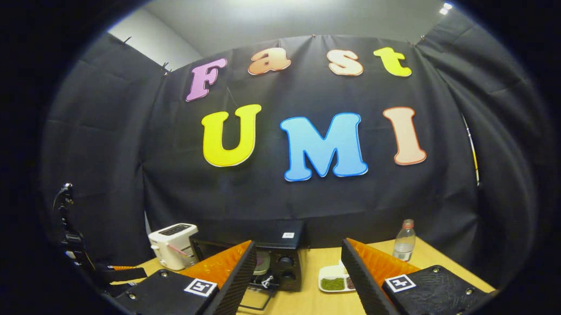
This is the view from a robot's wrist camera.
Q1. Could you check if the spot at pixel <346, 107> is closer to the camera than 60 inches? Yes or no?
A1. Yes.

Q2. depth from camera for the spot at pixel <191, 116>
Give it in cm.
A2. Approx. 79.9 centimetres.

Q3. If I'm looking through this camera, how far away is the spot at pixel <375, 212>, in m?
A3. Approx. 0.562 metres.

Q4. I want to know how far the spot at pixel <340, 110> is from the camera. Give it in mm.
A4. Approx. 640 millimetres.

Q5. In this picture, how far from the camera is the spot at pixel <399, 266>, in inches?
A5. Approx. 2.7 inches.

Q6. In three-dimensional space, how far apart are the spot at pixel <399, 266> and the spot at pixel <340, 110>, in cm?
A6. Approx. 66.3 centimetres.

